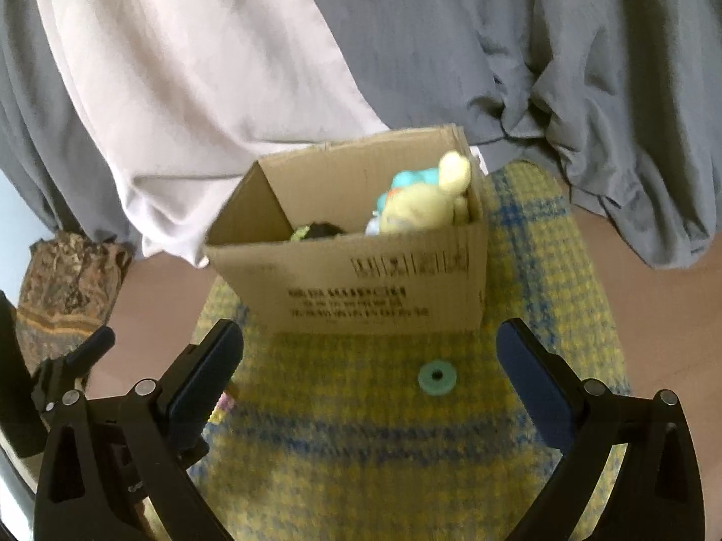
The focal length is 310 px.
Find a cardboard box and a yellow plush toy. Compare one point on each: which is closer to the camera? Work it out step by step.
Cardboard box: at (364, 284), depth: about 23.8 cm
Yellow plush toy: at (420, 199), depth: about 20.9 cm
Compare the depths: 20.9 < 23.8
Closer to the camera: yellow plush toy
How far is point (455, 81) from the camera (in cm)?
32.0
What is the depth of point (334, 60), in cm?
38.8
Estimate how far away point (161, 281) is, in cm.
48.5
